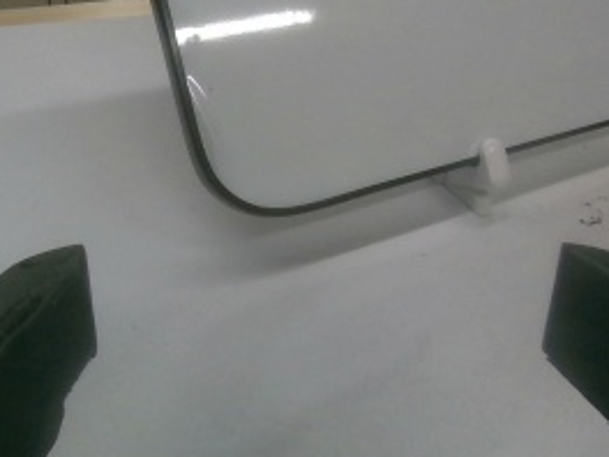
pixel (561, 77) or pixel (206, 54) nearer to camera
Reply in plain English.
I'd say pixel (206, 54).

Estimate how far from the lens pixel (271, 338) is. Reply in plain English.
About 183 millimetres from the camera.

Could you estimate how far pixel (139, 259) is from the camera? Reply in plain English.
Estimated at 203 millimetres.

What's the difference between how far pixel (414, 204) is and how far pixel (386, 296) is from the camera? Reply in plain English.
My estimate is 43 millimetres.

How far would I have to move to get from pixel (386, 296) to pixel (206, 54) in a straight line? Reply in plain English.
About 115 millimetres, straight-line.

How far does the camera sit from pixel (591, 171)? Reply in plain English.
I'd say 281 millimetres.

